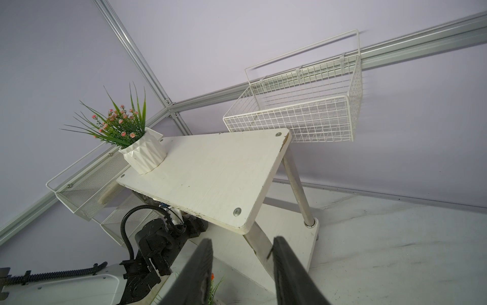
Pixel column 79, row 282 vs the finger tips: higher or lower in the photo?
lower
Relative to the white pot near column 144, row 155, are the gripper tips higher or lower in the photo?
lower
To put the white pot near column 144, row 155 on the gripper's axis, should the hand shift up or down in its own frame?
down
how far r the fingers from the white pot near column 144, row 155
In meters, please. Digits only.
0.424
